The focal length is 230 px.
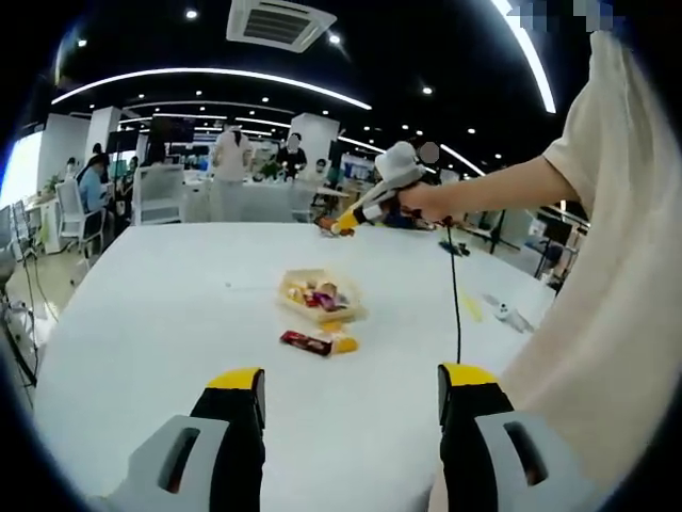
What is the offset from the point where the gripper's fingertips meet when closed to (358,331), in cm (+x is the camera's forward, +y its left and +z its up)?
(34.1, -2.7, -9.4)

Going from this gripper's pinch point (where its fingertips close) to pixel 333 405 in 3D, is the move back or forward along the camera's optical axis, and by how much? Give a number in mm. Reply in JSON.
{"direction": "forward", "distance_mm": 159}

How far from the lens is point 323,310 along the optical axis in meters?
0.498

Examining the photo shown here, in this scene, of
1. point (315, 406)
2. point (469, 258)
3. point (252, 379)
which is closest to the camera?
point (252, 379)

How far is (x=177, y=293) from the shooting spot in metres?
0.416

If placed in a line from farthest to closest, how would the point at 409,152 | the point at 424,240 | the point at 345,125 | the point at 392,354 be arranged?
the point at 345,125, the point at 424,240, the point at 392,354, the point at 409,152

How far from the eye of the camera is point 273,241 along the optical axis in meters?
0.860

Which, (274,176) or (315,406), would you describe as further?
(274,176)

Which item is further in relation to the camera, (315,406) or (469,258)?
(469,258)

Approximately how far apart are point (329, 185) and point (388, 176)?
3913 mm

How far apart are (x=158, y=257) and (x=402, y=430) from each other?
770 millimetres

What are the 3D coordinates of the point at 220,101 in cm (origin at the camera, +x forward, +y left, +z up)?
(381.0, 309.1, 391.9)

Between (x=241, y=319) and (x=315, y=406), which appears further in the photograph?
(x=241, y=319)

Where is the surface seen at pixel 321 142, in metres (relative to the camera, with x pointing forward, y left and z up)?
(5.058, 0.641, 3.001)

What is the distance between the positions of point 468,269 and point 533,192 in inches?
35.08

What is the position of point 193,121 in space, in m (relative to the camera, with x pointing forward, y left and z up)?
(1.816, 1.818, 1.679)

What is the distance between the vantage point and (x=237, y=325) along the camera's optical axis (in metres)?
0.390

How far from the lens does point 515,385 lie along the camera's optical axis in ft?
1.125

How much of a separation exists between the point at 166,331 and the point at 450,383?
17.81 inches

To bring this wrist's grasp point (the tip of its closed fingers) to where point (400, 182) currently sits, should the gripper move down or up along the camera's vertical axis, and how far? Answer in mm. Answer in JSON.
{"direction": "up", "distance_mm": 188}

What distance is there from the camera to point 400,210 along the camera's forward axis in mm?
399

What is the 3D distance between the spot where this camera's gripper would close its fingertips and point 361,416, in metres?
0.228

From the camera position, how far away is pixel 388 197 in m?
0.378

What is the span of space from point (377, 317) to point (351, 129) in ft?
19.206

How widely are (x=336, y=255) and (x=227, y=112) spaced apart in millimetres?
6078

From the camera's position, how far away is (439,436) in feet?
0.799

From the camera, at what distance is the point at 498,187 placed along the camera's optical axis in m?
0.290
